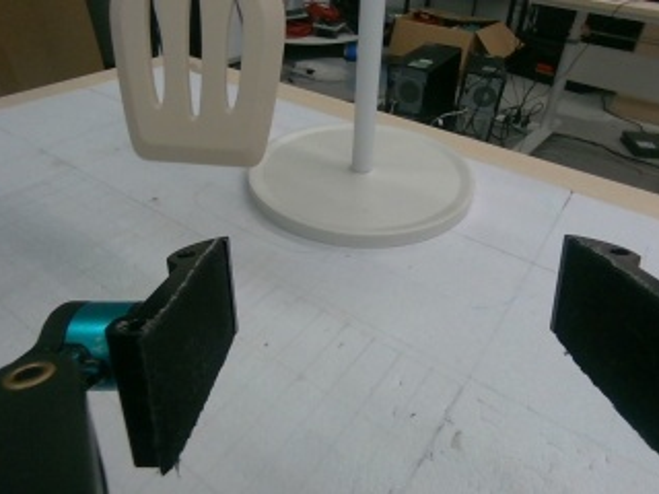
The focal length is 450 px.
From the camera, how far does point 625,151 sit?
75.15 inches

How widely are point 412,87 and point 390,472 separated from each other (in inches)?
66.63

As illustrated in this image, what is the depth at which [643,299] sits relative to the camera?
72 millimetres

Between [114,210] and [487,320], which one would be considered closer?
[487,320]

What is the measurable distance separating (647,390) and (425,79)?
1.75 metres

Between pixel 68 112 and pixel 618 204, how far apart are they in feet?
1.98

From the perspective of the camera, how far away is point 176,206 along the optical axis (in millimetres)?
385

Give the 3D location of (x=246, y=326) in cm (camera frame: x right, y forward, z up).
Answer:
(-5.1, 28.1, -4.9)

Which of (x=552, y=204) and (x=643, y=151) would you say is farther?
(x=643, y=151)

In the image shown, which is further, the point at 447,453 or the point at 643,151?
the point at 643,151

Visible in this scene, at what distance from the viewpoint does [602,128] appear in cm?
209.6

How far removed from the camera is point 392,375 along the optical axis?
0.829ft

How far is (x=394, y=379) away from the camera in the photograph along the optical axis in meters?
0.25

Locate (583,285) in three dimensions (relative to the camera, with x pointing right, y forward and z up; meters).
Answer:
(0.052, 0.089, -0.008)

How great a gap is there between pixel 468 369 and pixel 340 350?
75 mm

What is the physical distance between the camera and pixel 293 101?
578mm

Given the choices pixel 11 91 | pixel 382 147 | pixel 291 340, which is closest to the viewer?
pixel 291 340

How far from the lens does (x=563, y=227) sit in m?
0.37

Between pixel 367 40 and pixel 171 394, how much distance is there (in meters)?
0.33

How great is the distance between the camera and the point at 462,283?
12.33 inches

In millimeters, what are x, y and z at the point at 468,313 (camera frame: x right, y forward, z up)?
(91, 290, -44)

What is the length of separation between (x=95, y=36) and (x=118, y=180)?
1663mm

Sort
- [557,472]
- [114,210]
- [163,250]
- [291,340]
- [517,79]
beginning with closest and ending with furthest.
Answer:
1. [557,472]
2. [291,340]
3. [163,250]
4. [114,210]
5. [517,79]
